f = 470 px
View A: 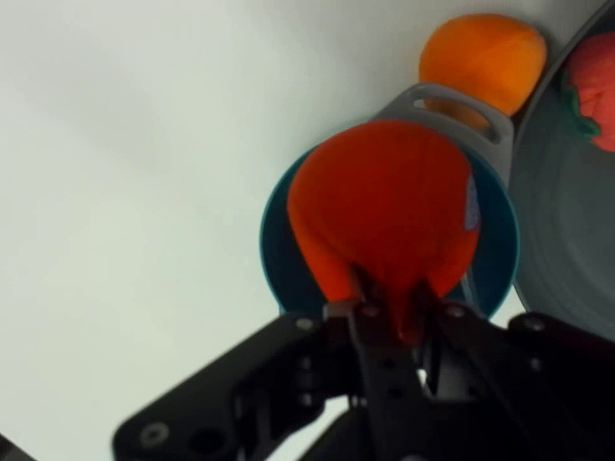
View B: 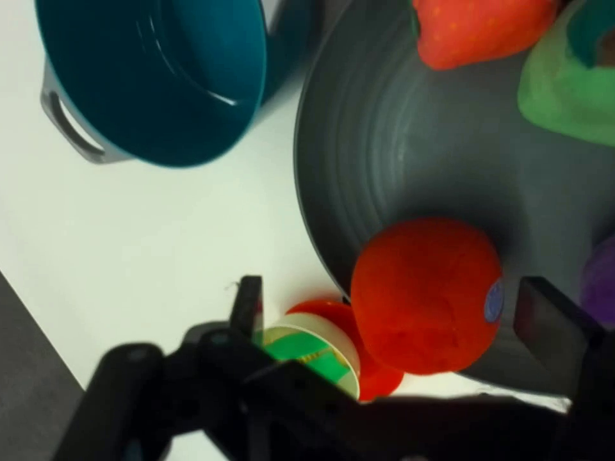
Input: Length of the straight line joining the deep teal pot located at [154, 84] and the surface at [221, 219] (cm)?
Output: 11.0 cm.
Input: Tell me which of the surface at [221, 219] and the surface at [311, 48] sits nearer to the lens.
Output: The surface at [311, 48].
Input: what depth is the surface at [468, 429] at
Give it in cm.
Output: 8.9 cm.
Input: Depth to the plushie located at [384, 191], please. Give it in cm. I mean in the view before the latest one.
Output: 15.4 cm.
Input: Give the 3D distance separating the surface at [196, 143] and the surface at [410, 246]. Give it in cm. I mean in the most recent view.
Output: 11.7 cm.
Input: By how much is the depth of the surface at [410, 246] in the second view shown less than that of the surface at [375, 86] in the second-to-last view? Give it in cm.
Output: 4.3 cm.
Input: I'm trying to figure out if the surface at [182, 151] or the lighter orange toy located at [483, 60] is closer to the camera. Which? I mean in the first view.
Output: The lighter orange toy located at [483, 60].
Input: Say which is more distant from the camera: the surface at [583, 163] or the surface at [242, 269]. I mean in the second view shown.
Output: The surface at [242, 269].
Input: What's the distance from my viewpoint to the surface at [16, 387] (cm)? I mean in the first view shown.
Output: 37.2 cm.
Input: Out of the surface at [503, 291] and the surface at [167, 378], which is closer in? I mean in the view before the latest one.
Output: The surface at [503, 291].
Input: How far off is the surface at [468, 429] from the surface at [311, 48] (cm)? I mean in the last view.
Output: 21.0 cm.
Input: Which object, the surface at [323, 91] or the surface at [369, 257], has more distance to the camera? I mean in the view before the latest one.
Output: The surface at [323, 91].
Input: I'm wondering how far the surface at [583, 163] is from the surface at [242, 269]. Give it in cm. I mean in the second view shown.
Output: 23.0 cm.
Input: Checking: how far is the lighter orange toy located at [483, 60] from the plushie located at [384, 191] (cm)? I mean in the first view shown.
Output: 10.5 cm.
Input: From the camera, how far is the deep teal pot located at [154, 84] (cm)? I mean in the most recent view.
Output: 26.1 cm.
